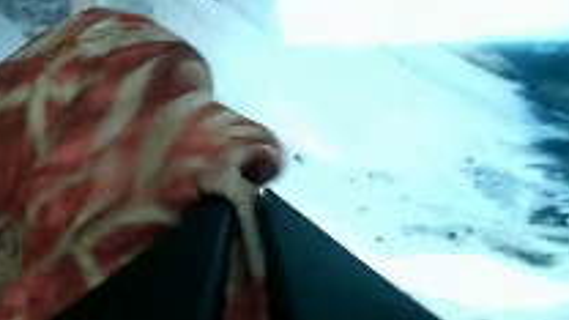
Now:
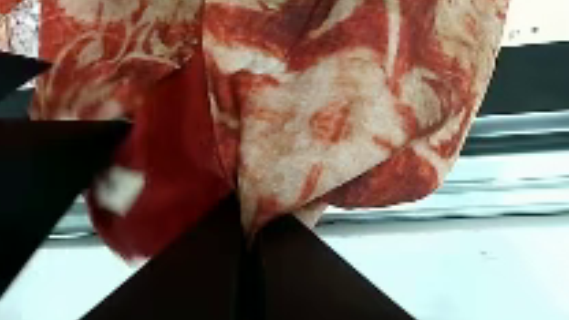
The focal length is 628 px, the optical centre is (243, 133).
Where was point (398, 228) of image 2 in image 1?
out of view
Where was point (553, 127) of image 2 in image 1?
out of view
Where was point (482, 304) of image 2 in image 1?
out of view
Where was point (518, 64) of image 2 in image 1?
out of view
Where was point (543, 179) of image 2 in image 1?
out of view
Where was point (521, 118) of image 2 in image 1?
out of view
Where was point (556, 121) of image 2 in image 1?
out of view
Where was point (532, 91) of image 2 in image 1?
out of view
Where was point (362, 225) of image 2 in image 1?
out of view
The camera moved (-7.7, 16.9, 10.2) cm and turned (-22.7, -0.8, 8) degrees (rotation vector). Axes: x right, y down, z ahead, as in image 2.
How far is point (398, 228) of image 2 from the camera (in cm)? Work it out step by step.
Match in image 1: out of view, so can't triangulate
Estimated depth ~ 40.0 cm
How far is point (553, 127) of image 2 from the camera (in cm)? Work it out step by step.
Match in image 1: out of view, so can't triangulate
Estimated depth ~ 37.1 cm
